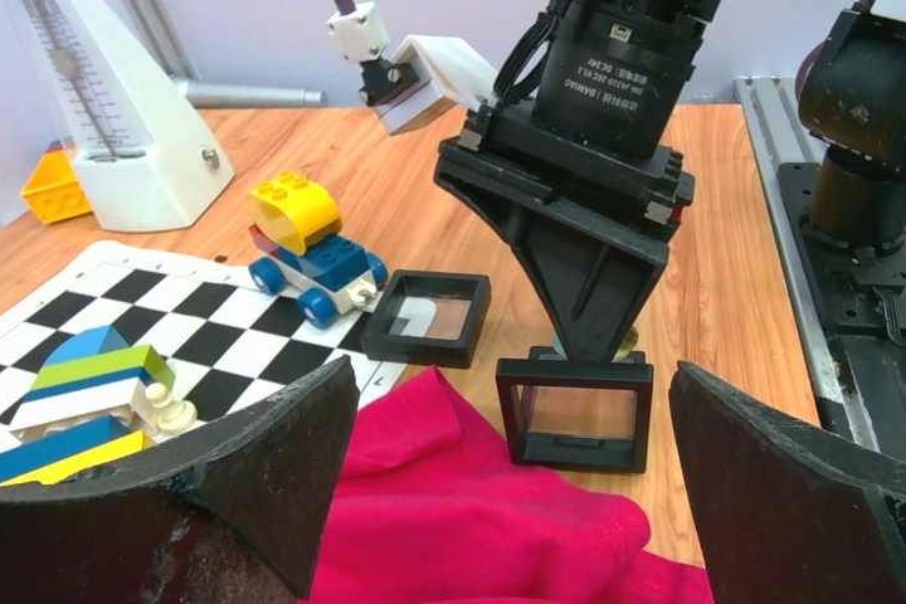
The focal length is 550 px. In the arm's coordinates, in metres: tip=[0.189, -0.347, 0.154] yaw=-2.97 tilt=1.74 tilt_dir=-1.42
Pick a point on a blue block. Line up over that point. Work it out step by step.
Blue block: pixel (88, 434)
Spot straight below the gripper: (546, 536)
Offset right in the image: about -0.242 m
Offset up in the image: about 0.068 m
Image right, in the arm's axes = (cos(yaw), sin(yaw)) = (cos(-2.97), sin(-2.97)) = (-0.985, -0.171)
Image up, in the arm's axes = (-sin(yaw), cos(yaw)) = (0.171, -0.985)
Move = offset right * image right + offset up * image up = -0.242 * (-0.985, -0.171) + 0.068 * (0.171, -0.985) = (0.250, -0.026) m
Target = tip + move = (0.189, -0.347) + (0.250, -0.026) = (0.439, -0.373) m
Distance to move = sqrt(0.250^2 + (-0.026)^2) = 0.251 m
Lined up before the move (within 0.02 m)? 0.251 >= 0.02, so no
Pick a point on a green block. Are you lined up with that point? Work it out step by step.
Green block: pixel (77, 370)
Spot straight below the gripper: (546, 536)
Offset right in the image: about -0.278 m
Offset up in the image: about 0.115 m
Image right, in the arm's axes = (cos(yaw), sin(yaw)) = (cos(-2.97), sin(-2.97)) = (-0.985, -0.171)
Image up, in the arm's axes = (-sin(yaw), cos(yaw)) = (0.171, -0.985)
Move = offset right * image right + offset up * image up = -0.278 * (-0.985, -0.171) + 0.115 * (0.171, -0.985) = (0.293, -0.066) m
Target = tip + move = (0.189, -0.347) + (0.293, -0.066) = (0.482, -0.413) m
Distance to move = sqrt(0.293^2 + (-0.066)^2) = 0.300 m
Lined up (within 0.02 m)? 0.300 >= 0.02, so no
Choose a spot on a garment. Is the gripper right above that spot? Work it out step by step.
Garment: pixel (459, 527)
Spot straight below the gripper: (546, 536)
Offset right in the image: about -0.036 m
Offset up in the image: about 0.009 m
Image right, in the arm's axes = (cos(yaw), sin(yaw)) = (cos(-2.97), sin(-2.97)) = (-0.985, -0.171)
Image up, in the arm's axes = (-sin(yaw), cos(yaw)) = (0.171, -0.985)
Move = offset right * image right + offset up * image up = -0.036 * (-0.985, -0.171) + 0.009 * (0.171, -0.985) = (0.037, -0.003) m
Target = tip + move = (0.189, -0.347) + (0.037, -0.003) = (0.226, -0.350) m
Distance to move = sqrt(0.037^2 + (-0.003)^2) = 0.037 m
Lined up (within 0.02 m)? 0.037 >= 0.02, so no
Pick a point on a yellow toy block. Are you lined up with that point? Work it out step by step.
Yellow toy block: pixel (292, 204)
Spot straight below the gripper: (546, 536)
Offset right in the image: about -0.149 m
Offset up in the image: about 0.197 m
Image right, in the arm's axes = (cos(yaw), sin(yaw)) = (cos(-2.97), sin(-2.97)) = (-0.985, -0.171)
Image up, in the arm's axes = (-sin(yaw), cos(yaw)) = (0.171, -0.985)
Move = offset right * image right + offset up * image up = -0.149 * (-0.985, -0.171) + 0.197 * (0.171, -0.985) = (0.180, -0.169) m
Target = tip + move = (0.189, -0.347) + (0.180, -0.169) = (0.369, -0.516) m
Distance to move = sqrt(0.180^2 + (-0.169)^2) = 0.247 m
Lined up (within 0.02 m)? 0.247 >= 0.02, so no
